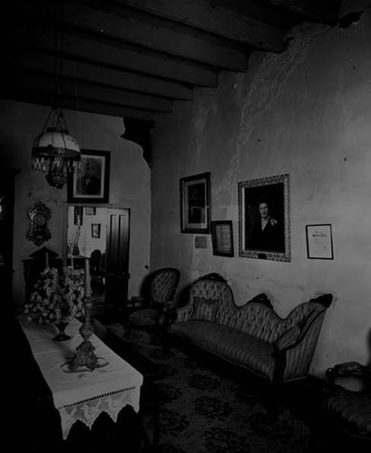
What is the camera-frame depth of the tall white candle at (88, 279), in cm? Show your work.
Edges: (87, 257), (88, 297)
True size parallel to the image plane ≈ 29.2 cm
Apparent size = √((88 − 87)² + (297 − 257)²) = 40 px
Focal length ≈ 370 px
Distance = focal length × true size / apparent size = 370 × 29.2 / 40 = 270.1 cm
